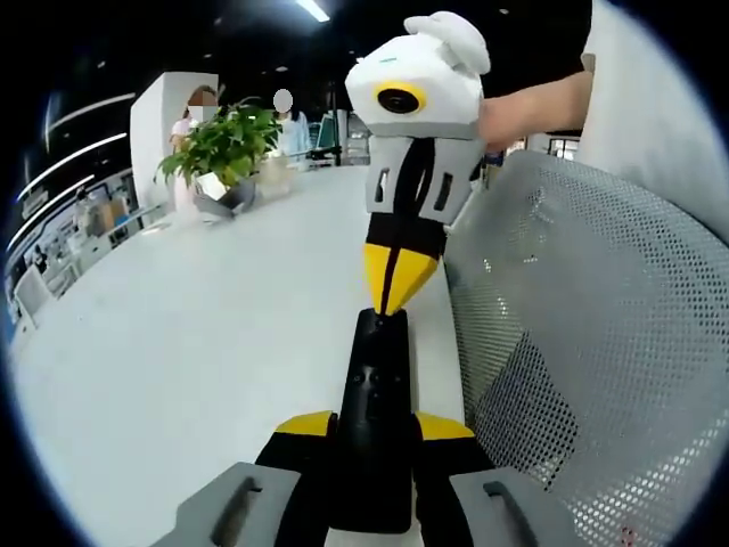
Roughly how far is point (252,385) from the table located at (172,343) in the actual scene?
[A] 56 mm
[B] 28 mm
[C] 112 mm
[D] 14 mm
[C] 112 mm
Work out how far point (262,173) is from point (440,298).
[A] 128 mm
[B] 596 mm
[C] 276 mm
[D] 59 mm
[B] 596 mm
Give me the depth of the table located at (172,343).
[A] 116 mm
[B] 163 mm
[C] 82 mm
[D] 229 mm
[B] 163 mm
